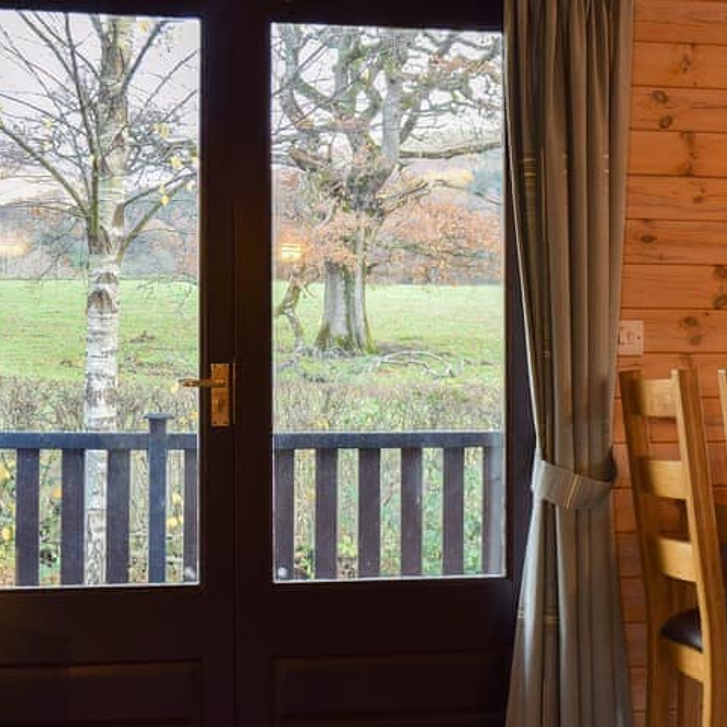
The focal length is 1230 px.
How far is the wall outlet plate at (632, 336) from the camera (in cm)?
332.4
